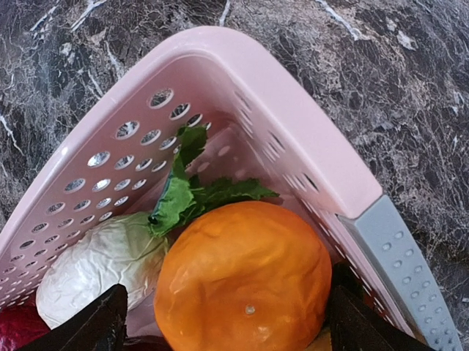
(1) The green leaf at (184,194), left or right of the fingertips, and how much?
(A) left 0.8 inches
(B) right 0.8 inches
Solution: A
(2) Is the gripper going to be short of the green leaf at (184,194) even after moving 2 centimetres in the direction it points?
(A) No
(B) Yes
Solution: B
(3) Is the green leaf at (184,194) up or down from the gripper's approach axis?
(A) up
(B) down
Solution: A
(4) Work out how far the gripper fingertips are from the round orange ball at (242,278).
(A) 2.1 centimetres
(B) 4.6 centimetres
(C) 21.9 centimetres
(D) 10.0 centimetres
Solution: A
